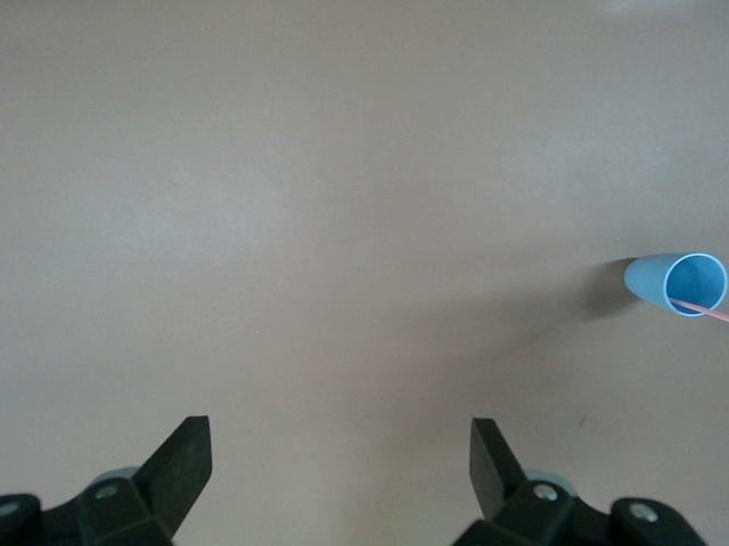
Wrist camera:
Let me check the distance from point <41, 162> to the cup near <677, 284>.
Approx. 90cm

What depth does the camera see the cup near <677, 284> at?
Approx. 61cm

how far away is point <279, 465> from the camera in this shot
Approx. 66cm

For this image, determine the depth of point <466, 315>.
Approx. 64cm

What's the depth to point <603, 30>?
Approx. 60cm

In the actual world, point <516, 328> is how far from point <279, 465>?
Approx. 41cm

